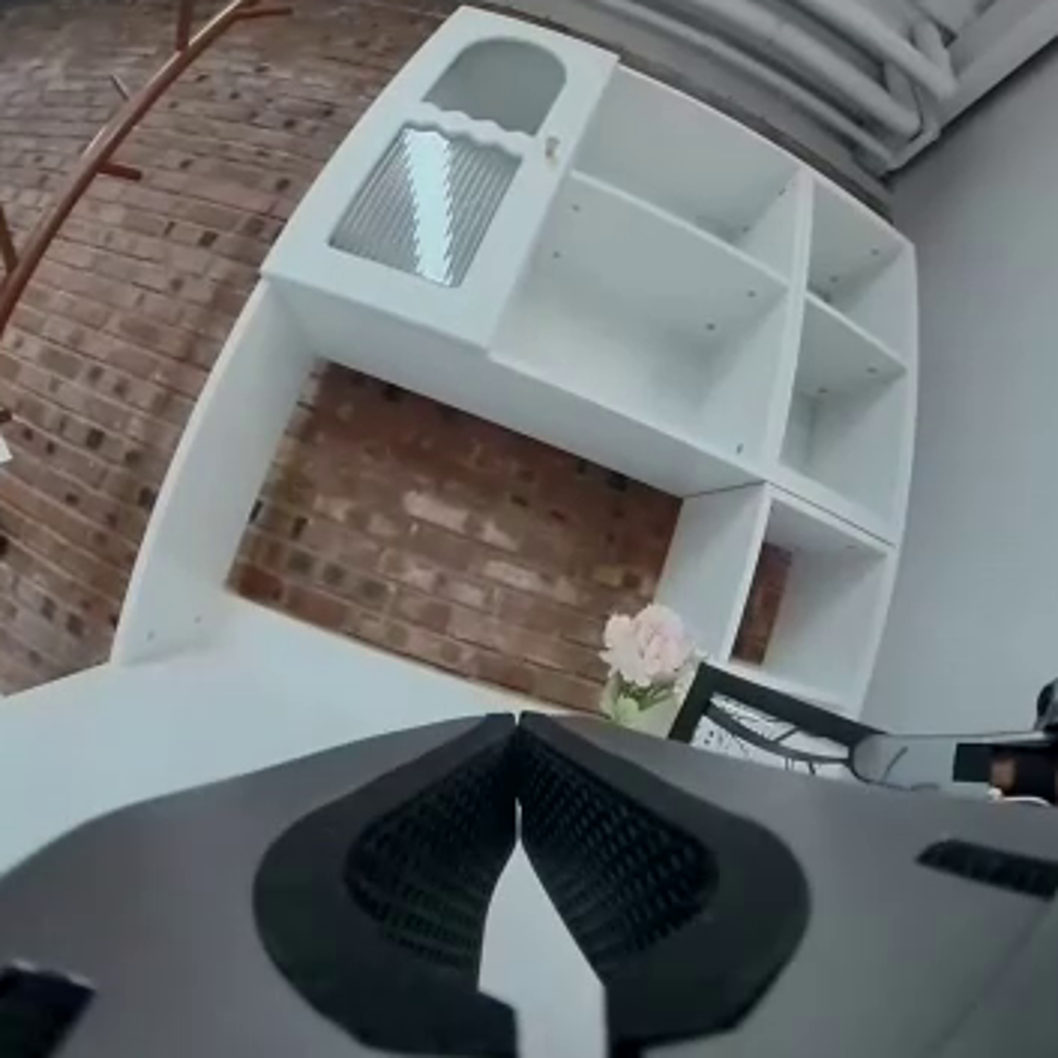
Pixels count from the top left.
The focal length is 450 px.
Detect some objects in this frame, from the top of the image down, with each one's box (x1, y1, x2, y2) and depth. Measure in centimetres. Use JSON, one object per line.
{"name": "white shelf cabinet", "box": [114, 9, 917, 713], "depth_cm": 54.0}
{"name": "pink flower", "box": [602, 605, 698, 689], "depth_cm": 49.3}

